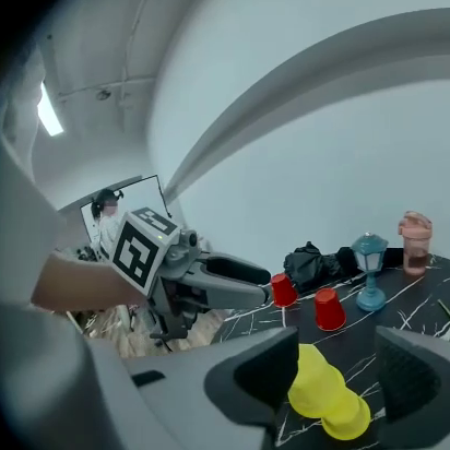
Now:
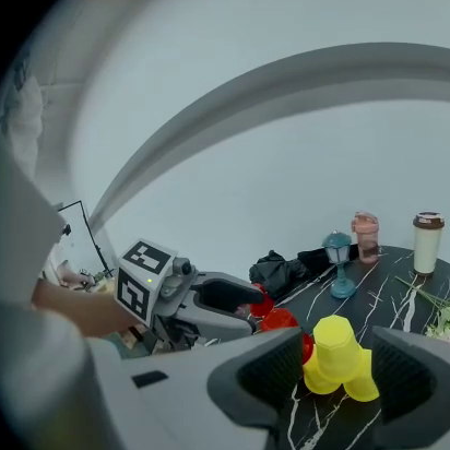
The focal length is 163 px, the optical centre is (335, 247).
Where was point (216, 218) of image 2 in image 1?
[270, 202]
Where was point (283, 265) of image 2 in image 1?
[316, 259]
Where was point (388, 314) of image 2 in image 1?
hidden
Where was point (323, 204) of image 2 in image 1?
[374, 199]
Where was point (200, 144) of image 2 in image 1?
[257, 131]
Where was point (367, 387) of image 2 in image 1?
[337, 428]
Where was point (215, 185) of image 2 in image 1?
[270, 170]
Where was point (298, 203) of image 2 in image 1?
[347, 195]
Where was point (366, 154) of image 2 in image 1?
[428, 143]
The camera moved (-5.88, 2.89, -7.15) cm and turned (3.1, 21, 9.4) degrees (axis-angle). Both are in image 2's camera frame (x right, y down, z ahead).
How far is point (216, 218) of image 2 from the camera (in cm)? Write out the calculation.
Match in image 1: (270, 202)
Lens distortion: too large to triangulate
Estimated depth: about 78.2 cm
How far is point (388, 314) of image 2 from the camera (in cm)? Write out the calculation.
Match in image 1: hidden, so can't triangulate
Estimated depth: about 38.1 cm
